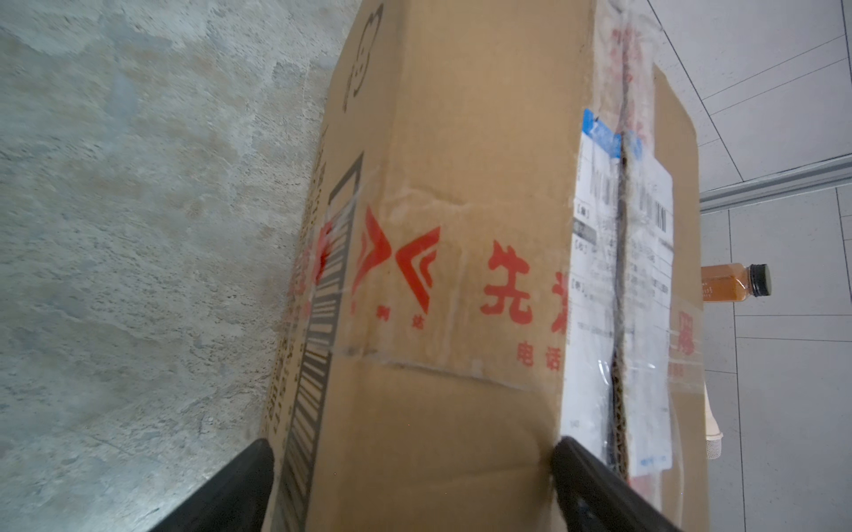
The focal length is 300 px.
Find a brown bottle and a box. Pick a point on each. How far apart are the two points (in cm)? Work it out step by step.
Brown bottle: at (729, 281), depth ~ 42.6 cm
Box: at (457, 211), depth ~ 8.0 cm
Difference in the image plane ~ 44.5 cm
Depth difference = 42.6 - 8.0 = 34.6 cm
Straight-line distance = sqrt(difference in the image plane**2 + depth difference**2) = sqrt(44.5**2 + 34.6**2) = 56.4 cm
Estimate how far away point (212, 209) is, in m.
0.153
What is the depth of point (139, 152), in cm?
13.9
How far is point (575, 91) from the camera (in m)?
0.111
